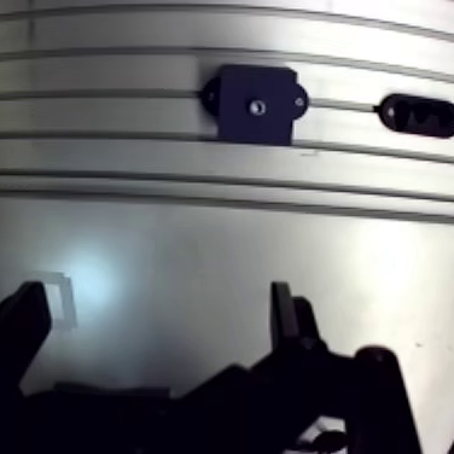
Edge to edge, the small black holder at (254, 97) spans 7.6 cm.
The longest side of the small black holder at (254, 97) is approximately 11.7 cm.
